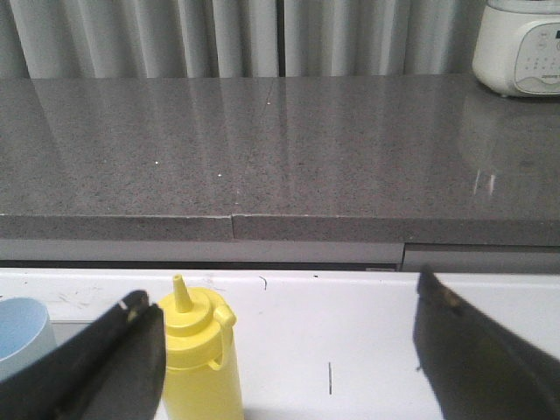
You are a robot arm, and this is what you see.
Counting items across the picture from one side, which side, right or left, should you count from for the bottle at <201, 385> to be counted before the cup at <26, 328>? Right
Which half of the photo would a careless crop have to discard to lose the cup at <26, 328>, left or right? Left
